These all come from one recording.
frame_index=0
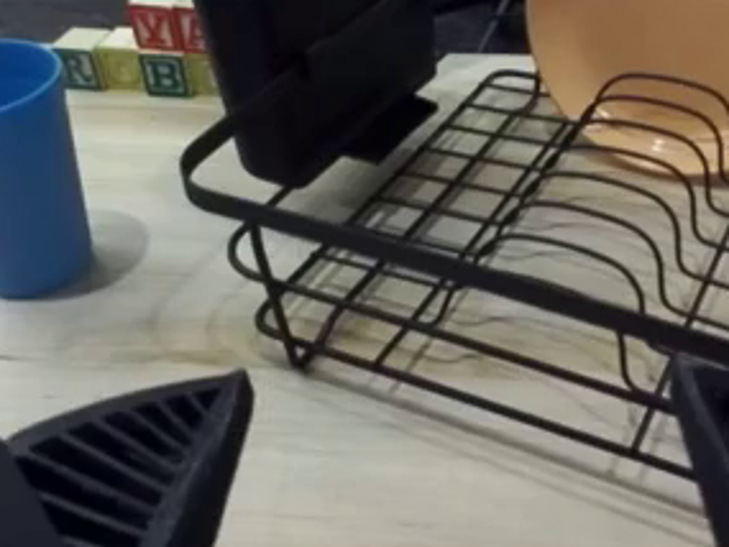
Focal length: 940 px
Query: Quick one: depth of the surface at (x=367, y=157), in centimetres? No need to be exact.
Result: The surface at (x=367, y=157) has a depth from the camera of 48 centimeters.
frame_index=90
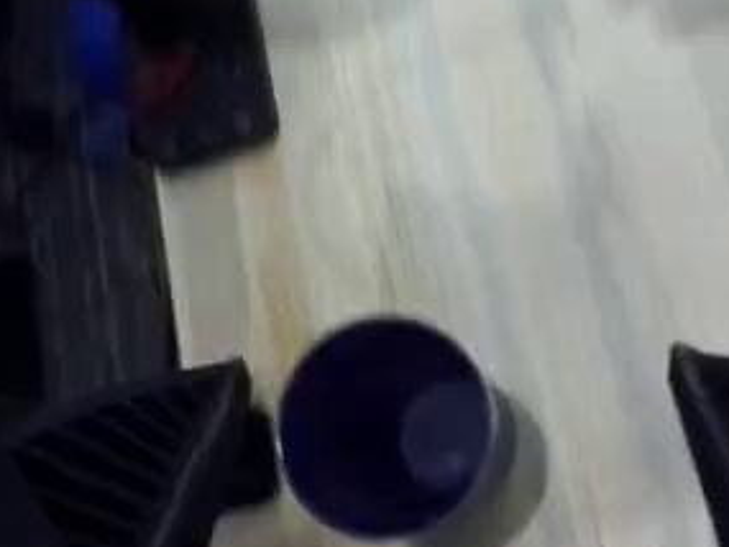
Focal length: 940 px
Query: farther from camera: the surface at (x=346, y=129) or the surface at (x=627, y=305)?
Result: Measured from the camera, the farther of the surface at (x=346, y=129) and the surface at (x=627, y=305) is the surface at (x=346, y=129).
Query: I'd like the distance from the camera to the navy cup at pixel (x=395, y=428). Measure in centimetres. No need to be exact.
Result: The depth at the navy cup at pixel (x=395, y=428) is 40 centimeters.
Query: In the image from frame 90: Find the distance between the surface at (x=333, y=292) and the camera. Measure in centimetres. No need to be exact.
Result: Relative to the camera, the surface at (x=333, y=292) sits at a depth of 44 centimeters.
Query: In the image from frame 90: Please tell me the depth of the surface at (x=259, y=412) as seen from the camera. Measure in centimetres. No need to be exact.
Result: Measured from the camera, the surface at (x=259, y=412) is 44 centimeters away.
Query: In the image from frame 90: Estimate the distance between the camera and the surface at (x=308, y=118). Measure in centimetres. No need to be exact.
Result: Looking through the camera, the surface at (x=308, y=118) is about 47 centimeters away.
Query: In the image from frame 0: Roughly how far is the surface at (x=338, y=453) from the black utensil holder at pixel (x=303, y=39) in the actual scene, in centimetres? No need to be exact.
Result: A straight line from the surface at (x=338, y=453) to the black utensil holder at pixel (x=303, y=39) would be 19 centimeters long.
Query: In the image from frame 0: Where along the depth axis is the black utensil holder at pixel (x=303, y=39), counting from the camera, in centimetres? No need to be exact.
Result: The distance between the lens and the black utensil holder at pixel (x=303, y=39) is 43 centimeters.
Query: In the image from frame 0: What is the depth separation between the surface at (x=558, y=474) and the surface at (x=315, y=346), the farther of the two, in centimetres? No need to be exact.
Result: The depth gap between the surface at (x=558, y=474) and the farther surface at (x=315, y=346) is 6 centimeters.
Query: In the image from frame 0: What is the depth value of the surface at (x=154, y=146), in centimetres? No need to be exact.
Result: The depth at the surface at (x=154, y=146) is 58 centimeters.
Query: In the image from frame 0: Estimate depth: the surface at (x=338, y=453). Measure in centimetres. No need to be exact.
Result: The range from the camera to the surface at (x=338, y=453) is 38 centimeters.
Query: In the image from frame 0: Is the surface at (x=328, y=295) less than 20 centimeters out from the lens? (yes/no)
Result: No.
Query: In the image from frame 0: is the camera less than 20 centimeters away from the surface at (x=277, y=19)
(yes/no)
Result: No.
